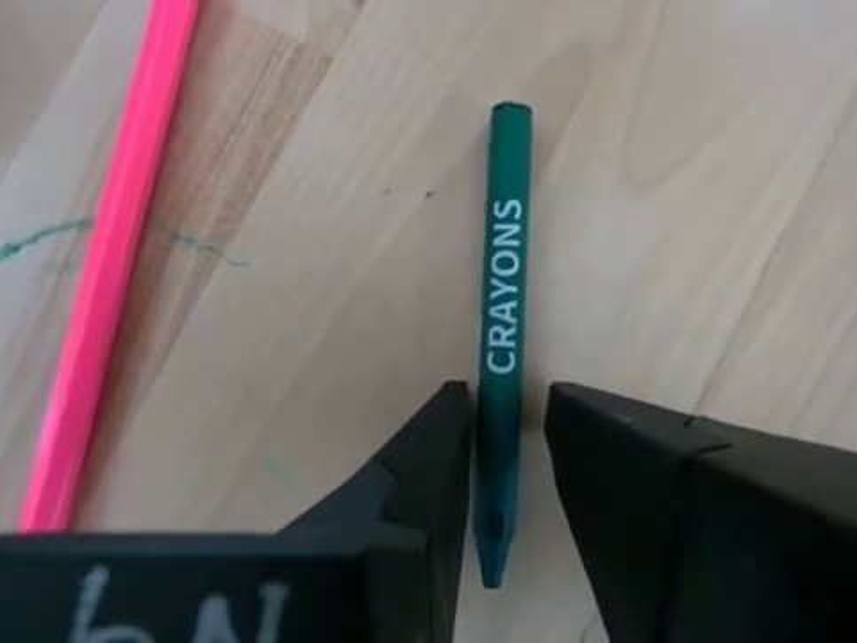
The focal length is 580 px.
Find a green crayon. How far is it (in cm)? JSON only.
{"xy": [502, 331], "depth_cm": 9.7}
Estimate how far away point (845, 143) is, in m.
0.104
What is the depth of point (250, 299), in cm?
10.4
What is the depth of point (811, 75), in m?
0.104
